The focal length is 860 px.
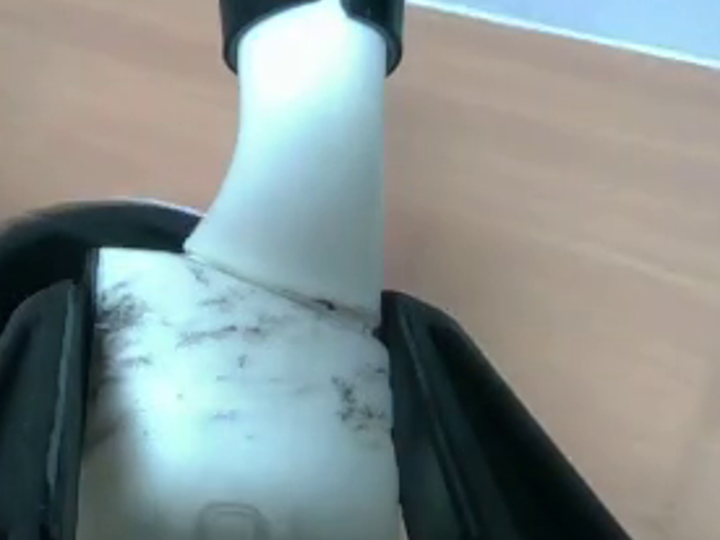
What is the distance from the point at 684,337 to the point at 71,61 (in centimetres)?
50.5

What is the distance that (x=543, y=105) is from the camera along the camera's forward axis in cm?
65.9

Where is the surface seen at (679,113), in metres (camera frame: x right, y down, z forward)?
(0.211, -0.105, 0.654)

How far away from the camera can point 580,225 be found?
0.583 meters

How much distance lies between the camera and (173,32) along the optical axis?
72.5 cm

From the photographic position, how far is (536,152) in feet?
2.060

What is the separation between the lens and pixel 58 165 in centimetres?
61.8

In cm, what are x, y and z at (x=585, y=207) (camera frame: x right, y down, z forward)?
(13.8, -3.8, 59.4)

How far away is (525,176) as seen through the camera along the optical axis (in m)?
0.612

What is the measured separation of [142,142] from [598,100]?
1.076ft

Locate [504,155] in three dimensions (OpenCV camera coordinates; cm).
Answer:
(9.3, -7.7, 62.5)

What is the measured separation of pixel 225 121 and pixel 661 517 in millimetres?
395

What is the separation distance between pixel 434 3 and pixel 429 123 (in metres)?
0.118

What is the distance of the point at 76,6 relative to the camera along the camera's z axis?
0.755m

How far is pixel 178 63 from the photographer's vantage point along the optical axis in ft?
2.288

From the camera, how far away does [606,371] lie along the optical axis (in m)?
0.511
